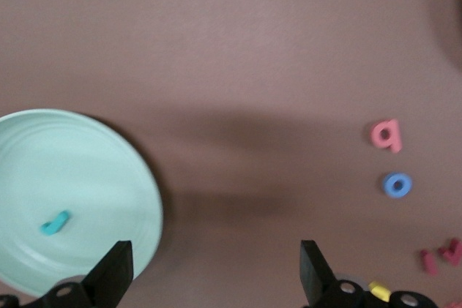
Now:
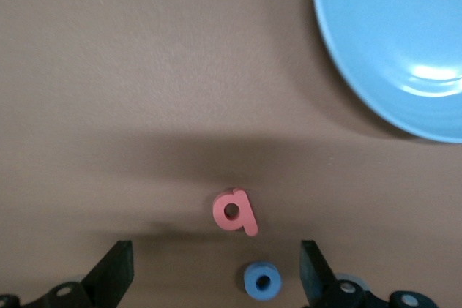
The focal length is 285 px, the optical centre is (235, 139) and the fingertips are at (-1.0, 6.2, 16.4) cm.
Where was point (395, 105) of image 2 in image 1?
out of view
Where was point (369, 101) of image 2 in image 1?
out of view
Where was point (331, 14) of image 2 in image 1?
out of view
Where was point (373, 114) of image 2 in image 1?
out of view
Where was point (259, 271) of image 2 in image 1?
[396, 177]
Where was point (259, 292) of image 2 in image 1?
[394, 191]
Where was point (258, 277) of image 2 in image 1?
[394, 181]
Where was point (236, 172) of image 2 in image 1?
[391, 107]
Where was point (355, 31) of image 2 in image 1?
out of view
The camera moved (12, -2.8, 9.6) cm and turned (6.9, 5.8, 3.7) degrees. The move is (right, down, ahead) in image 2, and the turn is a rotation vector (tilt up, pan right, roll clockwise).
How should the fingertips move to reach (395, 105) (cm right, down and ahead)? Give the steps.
In image 1: out of view, so can't triangulate
Depth ≈ 18.0 cm
Right of the camera ≈ 10.3 cm
Down from the camera ≈ -2.1 cm
Offset = (right, down, depth) − fingertips = (10.3, -2.1, 18.0) − (-1.0, 6.2, 16.4) = (11.3, -8.3, 1.6) cm
Between the fingers? no
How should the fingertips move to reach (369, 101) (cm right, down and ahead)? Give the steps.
In image 1: out of view, so can't triangulate
Depth ≈ 16.9 cm
Right of the camera = (x − centre x) × depth / focal length = (369 − 235) × 16.9 / 285 = 7.9 cm
Down from the camera = (y − centre y) × depth / focal length = (101 − 139) × 16.9 / 285 = -2.3 cm
Offset = (right, down, depth) − fingertips = (7.9, -2.3, 16.9) − (-1.0, 6.2, 16.4) = (8.9, -8.5, 0.5) cm
Between the fingers? no
